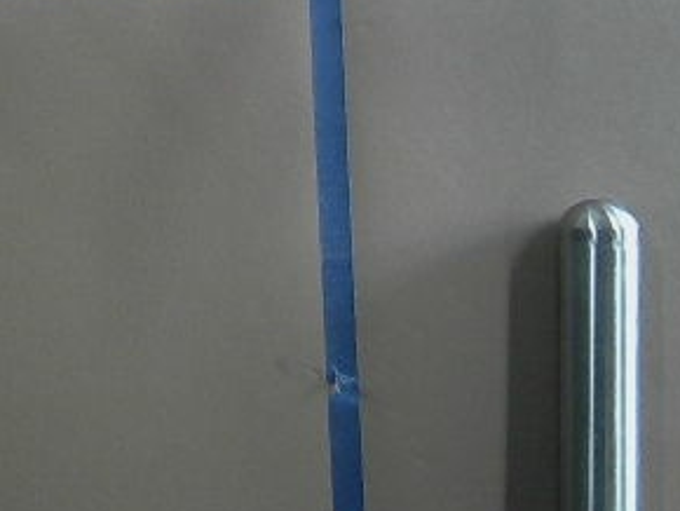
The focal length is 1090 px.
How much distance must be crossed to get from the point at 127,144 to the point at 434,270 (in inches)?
4.11

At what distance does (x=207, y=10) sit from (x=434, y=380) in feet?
0.45

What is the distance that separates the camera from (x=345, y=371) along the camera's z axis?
350 mm

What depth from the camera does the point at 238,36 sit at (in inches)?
13.17

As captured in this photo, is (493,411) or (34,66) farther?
(493,411)

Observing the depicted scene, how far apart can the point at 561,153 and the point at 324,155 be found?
0.07 m

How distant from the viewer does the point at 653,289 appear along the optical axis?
0.36m

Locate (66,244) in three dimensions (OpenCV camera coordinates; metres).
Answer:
(-0.085, -0.003, 0.335)

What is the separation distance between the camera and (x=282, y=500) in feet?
1.16

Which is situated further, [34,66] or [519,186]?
[519,186]

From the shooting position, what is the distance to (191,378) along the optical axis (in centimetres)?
34.5

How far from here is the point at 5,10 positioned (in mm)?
325

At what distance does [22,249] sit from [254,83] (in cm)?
8.9

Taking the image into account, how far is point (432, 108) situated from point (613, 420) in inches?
4.33

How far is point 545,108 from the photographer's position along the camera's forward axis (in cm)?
34.8

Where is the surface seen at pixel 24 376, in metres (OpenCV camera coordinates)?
(-0.099, 0.038, 0.338)

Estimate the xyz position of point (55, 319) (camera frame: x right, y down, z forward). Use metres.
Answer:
(-0.089, 0.020, 0.337)

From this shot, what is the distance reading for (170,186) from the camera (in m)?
0.34

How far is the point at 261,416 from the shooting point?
0.35 metres

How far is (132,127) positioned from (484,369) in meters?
0.13

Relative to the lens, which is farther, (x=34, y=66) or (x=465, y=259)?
(x=465, y=259)
